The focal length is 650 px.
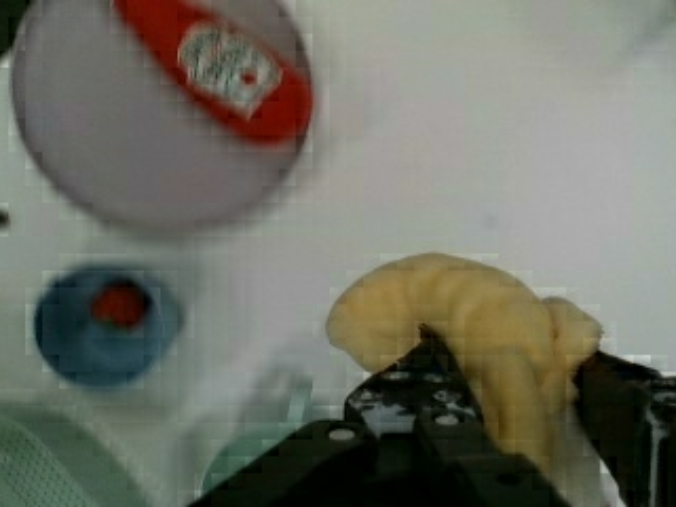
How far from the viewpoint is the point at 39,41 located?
1.818 ft

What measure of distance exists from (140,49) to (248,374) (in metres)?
0.29

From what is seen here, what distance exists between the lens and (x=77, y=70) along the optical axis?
1.820 feet

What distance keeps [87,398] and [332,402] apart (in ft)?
0.69

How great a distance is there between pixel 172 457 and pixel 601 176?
1.452 ft

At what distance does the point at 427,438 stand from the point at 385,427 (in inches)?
0.56

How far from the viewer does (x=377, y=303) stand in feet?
0.58

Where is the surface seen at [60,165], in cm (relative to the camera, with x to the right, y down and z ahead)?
(-23.2, -7.3, 56.4)

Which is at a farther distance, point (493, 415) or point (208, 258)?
point (208, 258)

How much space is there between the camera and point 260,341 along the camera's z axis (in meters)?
0.57

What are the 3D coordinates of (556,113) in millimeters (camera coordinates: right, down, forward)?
(189, -122, 552)

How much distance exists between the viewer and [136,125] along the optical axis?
21.94 inches

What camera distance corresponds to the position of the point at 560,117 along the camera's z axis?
0.55 metres

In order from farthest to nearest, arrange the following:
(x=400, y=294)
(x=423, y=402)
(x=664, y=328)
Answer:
(x=664, y=328) > (x=400, y=294) > (x=423, y=402)

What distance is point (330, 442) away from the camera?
0.10 metres

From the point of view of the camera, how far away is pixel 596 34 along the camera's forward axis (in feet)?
1.81

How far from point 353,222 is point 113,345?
0.744ft

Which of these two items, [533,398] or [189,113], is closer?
[533,398]

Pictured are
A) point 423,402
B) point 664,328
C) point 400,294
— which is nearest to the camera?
point 423,402

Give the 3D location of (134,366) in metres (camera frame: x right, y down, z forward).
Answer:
(-0.170, 0.095, 0.562)

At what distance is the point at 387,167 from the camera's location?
22.20 inches

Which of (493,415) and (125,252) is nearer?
(493,415)

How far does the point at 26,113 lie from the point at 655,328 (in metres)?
0.56
